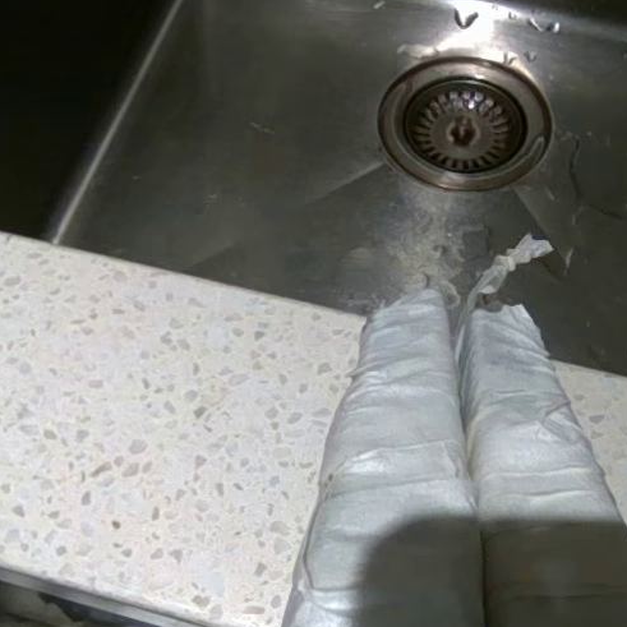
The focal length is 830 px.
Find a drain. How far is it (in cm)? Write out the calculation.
Location: (465, 110)
Opposite edges: (379, 124), (548, 124)
Size in the image = 548 - 379 = 169 px
Physical size ≈ 11.1 cm
Distance from the camera = focal length · physical size / size in the image = 830 · 11.1 / 169 = 54.5 cm
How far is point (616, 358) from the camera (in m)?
0.47
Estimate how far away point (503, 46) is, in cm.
56.9
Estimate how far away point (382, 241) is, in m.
0.51
